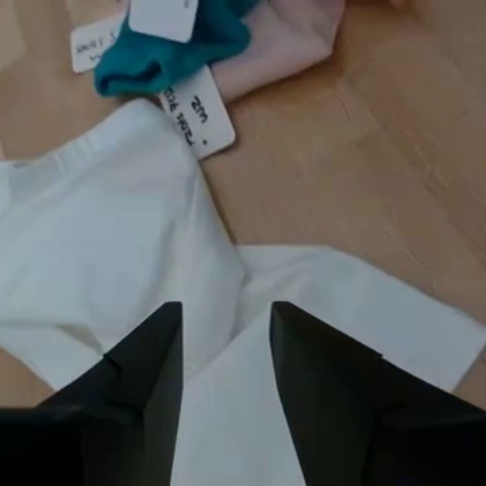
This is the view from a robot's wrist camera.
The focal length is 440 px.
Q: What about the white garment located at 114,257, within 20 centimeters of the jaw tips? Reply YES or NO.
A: YES
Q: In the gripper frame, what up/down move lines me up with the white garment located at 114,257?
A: down by 2.8 centimeters
